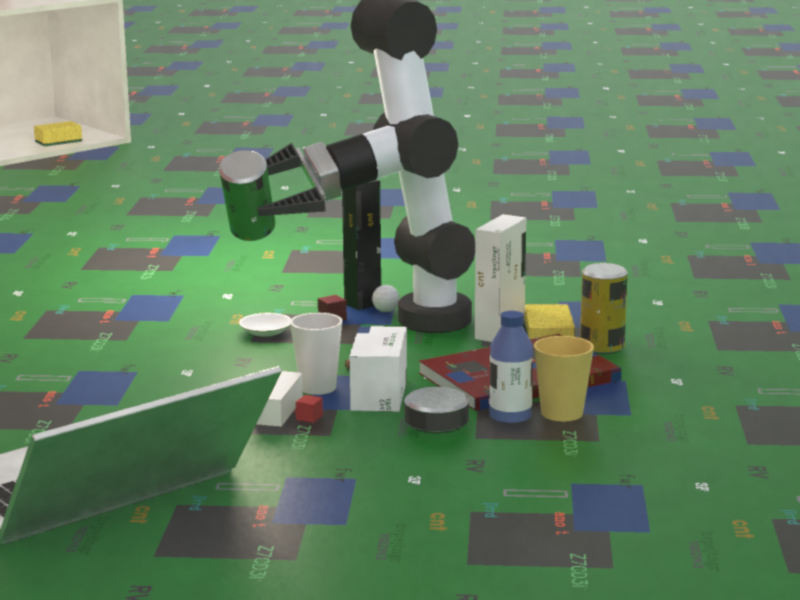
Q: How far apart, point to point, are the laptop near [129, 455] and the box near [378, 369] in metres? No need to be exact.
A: 0.4 m
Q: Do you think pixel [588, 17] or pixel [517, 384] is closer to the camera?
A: Pixel [517, 384]
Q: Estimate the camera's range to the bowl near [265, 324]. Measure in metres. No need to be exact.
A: 2.6 m
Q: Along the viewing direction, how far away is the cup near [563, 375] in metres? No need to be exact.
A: 2.2 m
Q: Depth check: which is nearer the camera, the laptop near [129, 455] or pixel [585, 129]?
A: The laptop near [129, 455]
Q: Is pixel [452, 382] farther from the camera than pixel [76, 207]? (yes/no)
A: No
